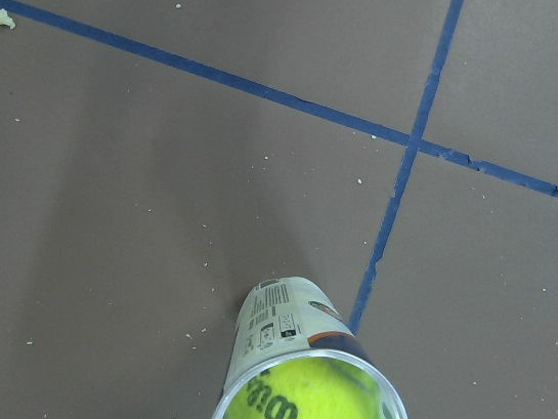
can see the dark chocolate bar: no
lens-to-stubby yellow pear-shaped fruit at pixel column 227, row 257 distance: not found
tube pixel: column 282, row 317
pixel column 152, row 13 distance from pixel column 336, row 173: 19.5 centimetres
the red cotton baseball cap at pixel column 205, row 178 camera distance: can't see any red cotton baseball cap
pixel column 255, row 119 depth estimate: 38.4 centimetres
